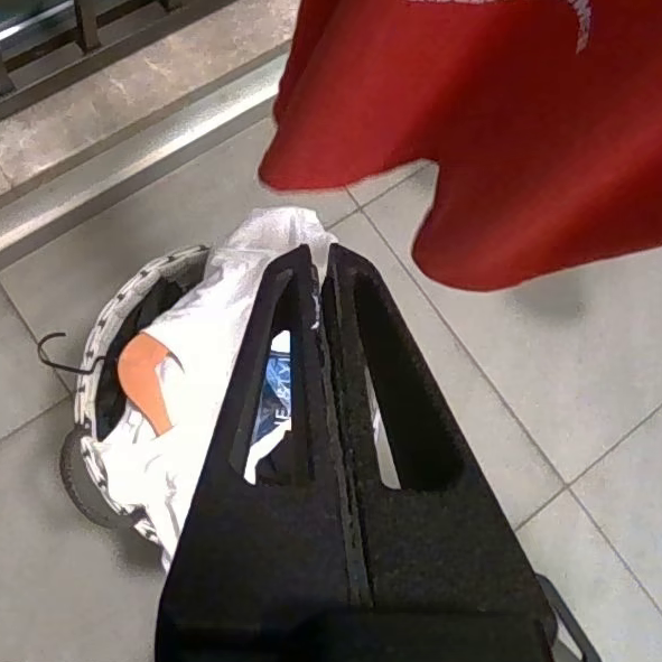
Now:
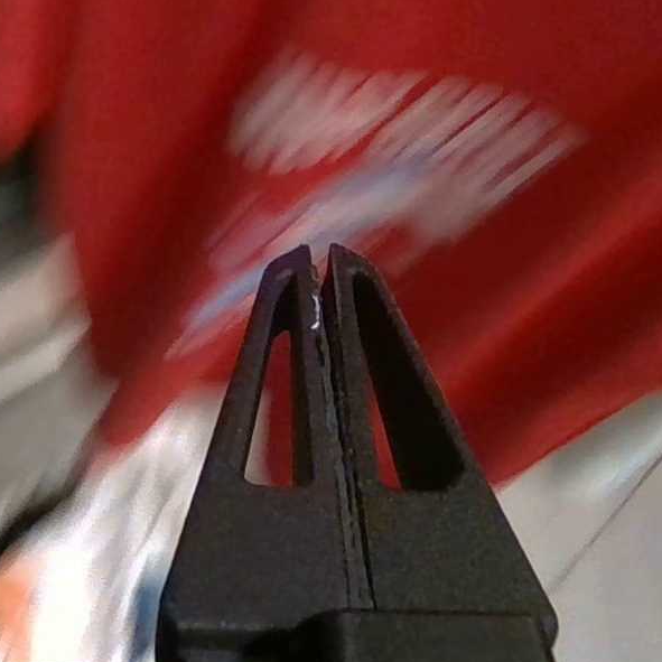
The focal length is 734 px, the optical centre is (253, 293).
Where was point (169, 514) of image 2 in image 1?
hidden
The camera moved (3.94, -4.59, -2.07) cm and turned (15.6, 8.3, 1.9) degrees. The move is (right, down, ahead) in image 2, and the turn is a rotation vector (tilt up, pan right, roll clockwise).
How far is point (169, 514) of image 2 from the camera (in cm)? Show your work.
In image 1: hidden, so can't triangulate
Depth ≈ 86.9 cm
